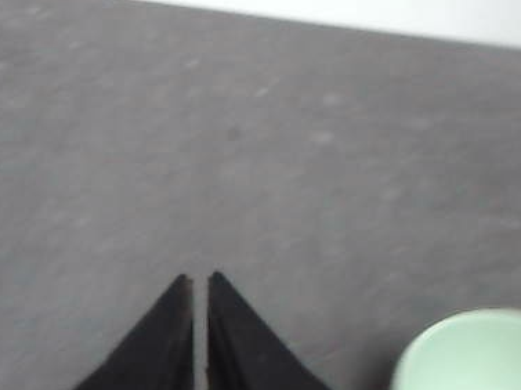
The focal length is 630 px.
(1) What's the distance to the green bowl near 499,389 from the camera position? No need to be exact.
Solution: 298 mm
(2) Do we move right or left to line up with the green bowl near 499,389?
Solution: right
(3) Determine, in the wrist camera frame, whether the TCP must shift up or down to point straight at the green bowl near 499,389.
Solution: down
